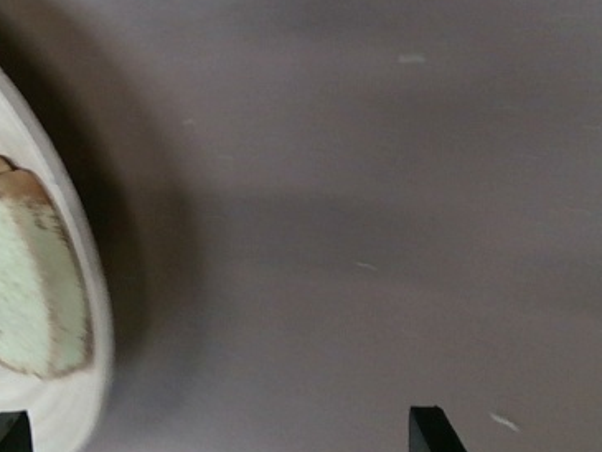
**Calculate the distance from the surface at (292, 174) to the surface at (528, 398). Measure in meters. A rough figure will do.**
0.13

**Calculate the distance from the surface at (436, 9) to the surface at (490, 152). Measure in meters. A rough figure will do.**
0.05

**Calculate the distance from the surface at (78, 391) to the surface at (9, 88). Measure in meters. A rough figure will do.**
0.15

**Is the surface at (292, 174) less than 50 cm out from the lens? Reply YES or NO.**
YES

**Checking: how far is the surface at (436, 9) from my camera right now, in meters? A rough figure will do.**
0.22

